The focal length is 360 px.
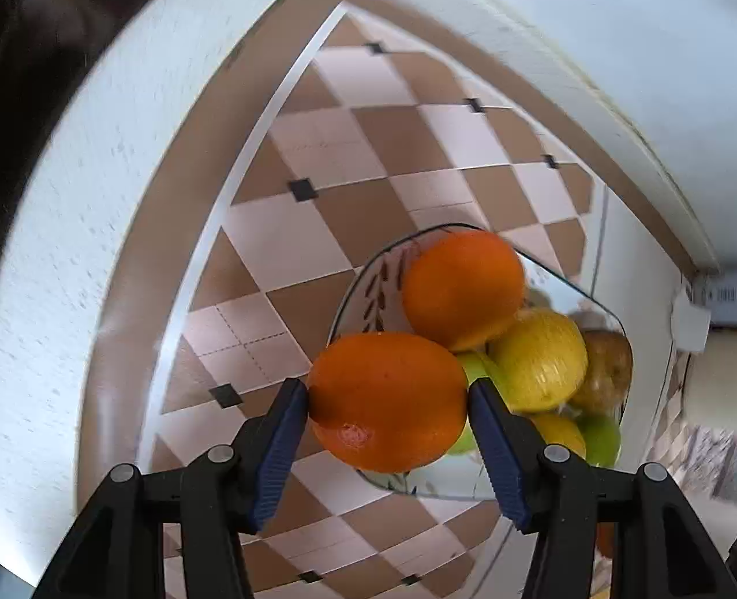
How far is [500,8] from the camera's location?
185mm

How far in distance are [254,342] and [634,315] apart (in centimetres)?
36.1

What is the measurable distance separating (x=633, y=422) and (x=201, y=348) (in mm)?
435

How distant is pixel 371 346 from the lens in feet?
0.368

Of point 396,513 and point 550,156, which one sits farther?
point 550,156

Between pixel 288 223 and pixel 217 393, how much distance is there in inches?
3.96

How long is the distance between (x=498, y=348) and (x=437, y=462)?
0.275 ft

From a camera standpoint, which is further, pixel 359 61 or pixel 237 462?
pixel 359 61

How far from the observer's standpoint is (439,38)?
8.45 inches

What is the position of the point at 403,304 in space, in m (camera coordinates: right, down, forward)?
(0.017, 0.002, 0.169)

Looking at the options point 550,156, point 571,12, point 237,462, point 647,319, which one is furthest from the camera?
point 647,319

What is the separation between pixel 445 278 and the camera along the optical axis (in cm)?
15.2

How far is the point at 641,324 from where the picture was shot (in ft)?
0.997

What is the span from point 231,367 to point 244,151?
11.8cm

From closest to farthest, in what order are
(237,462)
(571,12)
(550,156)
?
(237,462), (571,12), (550,156)

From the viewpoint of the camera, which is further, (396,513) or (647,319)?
(647,319)

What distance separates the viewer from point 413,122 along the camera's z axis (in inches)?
8.25

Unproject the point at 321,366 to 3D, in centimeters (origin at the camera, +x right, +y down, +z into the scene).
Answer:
(-1.5, 2.2, 11.4)

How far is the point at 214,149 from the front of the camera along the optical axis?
171 mm

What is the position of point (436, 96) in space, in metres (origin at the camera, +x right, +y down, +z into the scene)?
(0.046, -0.142, 0.215)

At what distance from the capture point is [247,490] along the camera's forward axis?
0.211ft

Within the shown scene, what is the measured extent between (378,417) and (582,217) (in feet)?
0.883

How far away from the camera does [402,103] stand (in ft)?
0.678
